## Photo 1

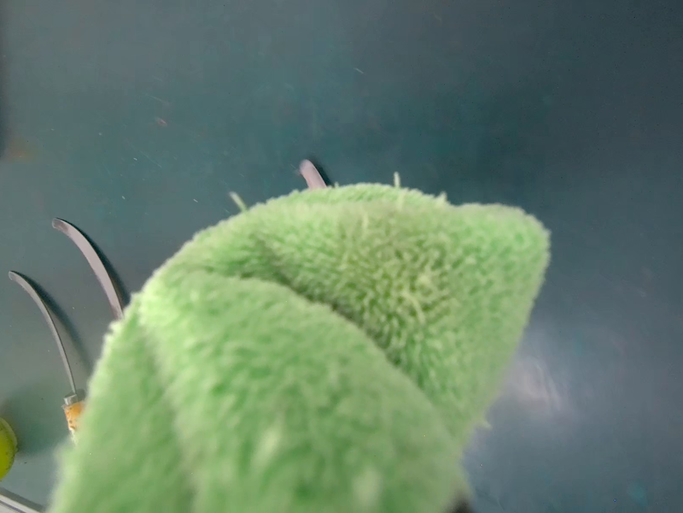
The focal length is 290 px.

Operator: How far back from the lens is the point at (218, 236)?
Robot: Roughly 2.8 in.
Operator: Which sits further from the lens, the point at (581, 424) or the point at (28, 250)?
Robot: The point at (28, 250).
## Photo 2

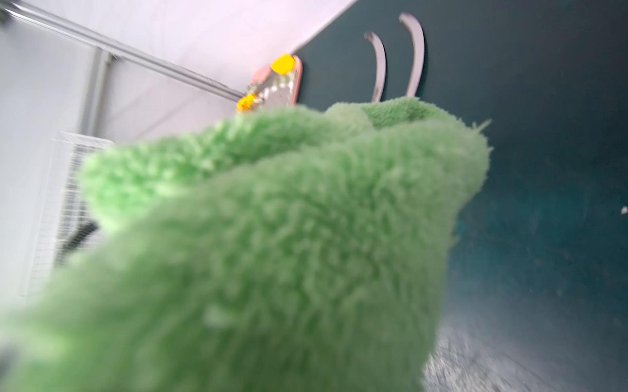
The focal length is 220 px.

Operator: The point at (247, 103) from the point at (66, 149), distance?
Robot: Roughly 18.3 in.
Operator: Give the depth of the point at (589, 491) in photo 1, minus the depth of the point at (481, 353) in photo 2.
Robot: -1.6 in.
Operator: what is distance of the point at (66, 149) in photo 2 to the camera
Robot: Roughly 21.8 in.
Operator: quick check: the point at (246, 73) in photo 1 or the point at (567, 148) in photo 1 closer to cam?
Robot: The point at (567, 148) in photo 1.
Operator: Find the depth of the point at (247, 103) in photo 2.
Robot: Roughly 27.8 in.
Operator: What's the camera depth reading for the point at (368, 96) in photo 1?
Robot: Roughly 7.1 in.
